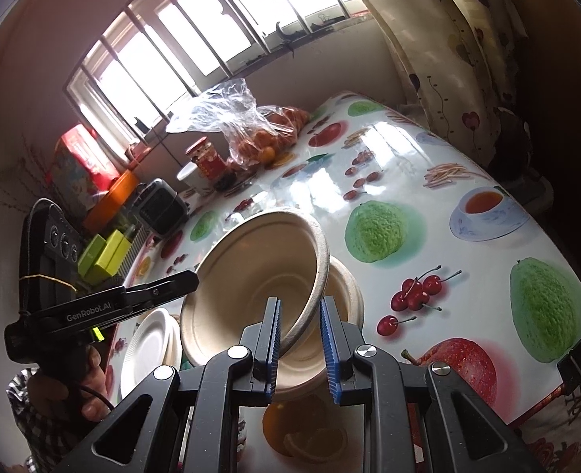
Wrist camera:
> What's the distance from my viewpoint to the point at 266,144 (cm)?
52.8
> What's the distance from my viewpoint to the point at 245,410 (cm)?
19.5
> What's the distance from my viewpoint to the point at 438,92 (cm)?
38.8
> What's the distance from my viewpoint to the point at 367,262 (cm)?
24.0
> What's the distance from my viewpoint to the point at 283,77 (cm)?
63.6
